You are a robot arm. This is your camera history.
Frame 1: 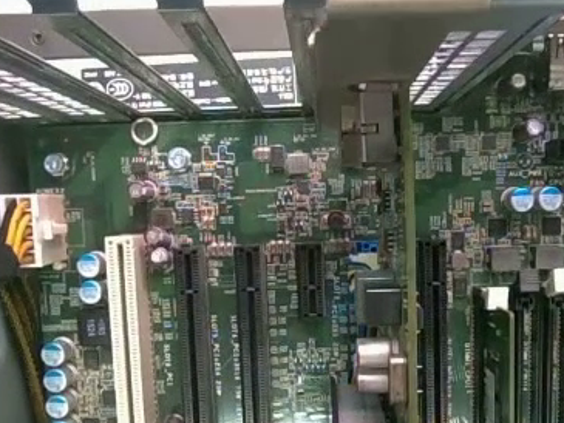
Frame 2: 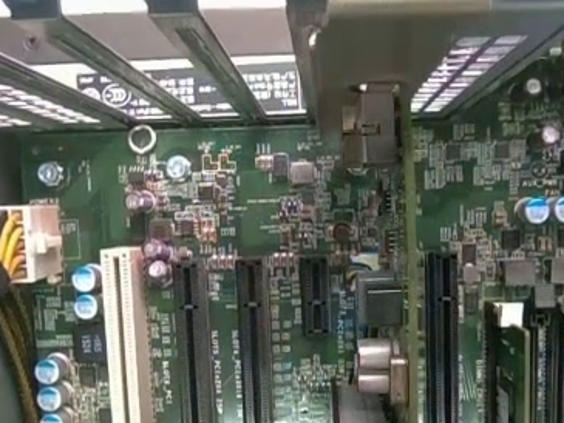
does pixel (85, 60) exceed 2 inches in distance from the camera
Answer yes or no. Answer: Yes.
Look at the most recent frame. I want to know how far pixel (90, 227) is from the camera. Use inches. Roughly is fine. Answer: 8
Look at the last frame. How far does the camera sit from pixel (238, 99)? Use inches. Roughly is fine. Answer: 7
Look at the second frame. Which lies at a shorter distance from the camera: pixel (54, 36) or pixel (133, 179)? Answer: pixel (54, 36)
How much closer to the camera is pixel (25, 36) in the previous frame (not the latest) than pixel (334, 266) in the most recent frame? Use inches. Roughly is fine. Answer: 3
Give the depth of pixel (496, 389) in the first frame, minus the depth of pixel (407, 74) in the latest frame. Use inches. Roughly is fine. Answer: 3
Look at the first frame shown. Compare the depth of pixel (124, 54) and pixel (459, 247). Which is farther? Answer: pixel (459, 247)
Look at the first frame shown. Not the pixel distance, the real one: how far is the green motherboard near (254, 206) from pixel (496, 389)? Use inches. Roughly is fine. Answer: 4
